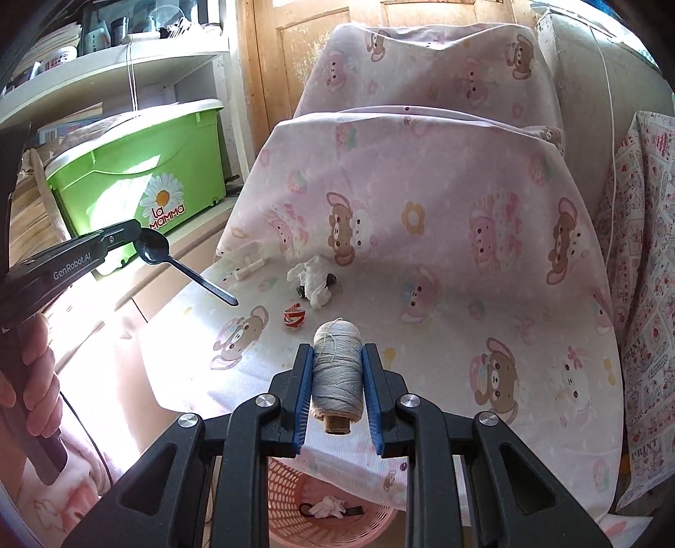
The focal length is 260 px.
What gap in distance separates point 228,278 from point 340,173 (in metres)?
0.226

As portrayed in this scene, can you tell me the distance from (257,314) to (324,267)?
101mm

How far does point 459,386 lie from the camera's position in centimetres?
19.6

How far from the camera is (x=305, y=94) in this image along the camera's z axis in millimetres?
372

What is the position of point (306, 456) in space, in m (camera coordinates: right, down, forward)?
(-0.024, 0.130, 0.164)

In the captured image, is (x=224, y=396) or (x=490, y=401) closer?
(x=490, y=401)

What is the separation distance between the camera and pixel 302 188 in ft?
0.948

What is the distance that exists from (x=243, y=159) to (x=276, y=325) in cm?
50.2

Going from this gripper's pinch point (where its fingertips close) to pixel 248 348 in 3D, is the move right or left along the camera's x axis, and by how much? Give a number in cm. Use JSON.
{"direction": "left", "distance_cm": 9.4}

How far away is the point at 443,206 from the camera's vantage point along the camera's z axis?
0.771 feet

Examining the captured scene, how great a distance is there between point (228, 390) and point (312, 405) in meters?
0.155

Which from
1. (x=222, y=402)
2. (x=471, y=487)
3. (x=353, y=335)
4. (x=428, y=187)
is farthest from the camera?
(x=428, y=187)

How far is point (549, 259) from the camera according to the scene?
210mm

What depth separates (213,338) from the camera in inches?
10.56

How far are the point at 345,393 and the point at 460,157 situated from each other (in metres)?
0.222

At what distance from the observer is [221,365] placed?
0.781 feet

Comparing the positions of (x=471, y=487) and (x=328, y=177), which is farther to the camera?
(x=328, y=177)

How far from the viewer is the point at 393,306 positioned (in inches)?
11.24

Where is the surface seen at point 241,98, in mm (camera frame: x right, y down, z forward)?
(-237, -461, 487)

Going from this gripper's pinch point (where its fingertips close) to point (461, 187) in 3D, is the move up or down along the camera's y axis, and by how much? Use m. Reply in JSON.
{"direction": "up", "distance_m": 0.129}

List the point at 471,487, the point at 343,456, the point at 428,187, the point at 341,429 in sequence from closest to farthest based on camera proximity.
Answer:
the point at 471,487
the point at 341,429
the point at 343,456
the point at 428,187

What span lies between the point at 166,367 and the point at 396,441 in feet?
0.935

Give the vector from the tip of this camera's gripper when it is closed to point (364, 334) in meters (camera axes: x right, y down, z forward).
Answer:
(0.026, 0.015, 0.128)

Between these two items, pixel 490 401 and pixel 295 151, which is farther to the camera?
pixel 295 151

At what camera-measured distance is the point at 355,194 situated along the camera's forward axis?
0.922 feet

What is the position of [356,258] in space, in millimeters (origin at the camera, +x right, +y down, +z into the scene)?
(24, -32, 319)

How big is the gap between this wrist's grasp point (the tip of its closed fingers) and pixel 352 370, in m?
0.026
